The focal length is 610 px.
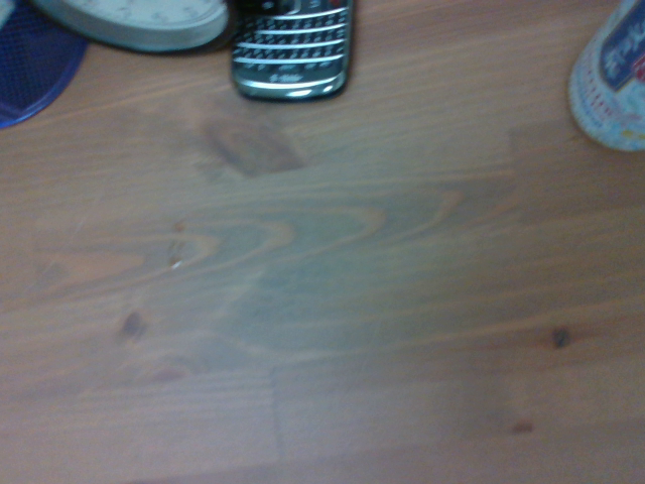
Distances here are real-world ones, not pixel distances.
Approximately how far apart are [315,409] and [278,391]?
0.021m

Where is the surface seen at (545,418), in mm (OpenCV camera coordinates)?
(103, 85, 287)

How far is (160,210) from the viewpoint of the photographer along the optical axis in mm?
322

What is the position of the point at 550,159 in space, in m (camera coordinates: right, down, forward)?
(0.108, -0.037, 0.294)

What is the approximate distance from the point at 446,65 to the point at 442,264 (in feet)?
0.324

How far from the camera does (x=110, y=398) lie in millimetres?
318

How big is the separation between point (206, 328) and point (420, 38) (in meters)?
0.182

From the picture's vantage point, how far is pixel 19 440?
1.060 feet

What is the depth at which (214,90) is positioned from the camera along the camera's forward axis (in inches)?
12.72

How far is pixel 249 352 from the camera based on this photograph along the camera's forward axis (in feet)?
1.016

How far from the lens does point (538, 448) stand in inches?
11.30

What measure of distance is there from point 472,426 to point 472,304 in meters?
0.058

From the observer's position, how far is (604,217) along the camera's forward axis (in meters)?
0.289

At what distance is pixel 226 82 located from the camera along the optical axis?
12.70 inches

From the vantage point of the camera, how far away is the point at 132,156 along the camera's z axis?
327 millimetres

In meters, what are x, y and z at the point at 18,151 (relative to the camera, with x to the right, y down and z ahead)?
(-0.166, -0.046, 0.335)

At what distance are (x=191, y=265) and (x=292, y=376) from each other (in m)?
0.077

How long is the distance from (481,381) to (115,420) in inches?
7.29
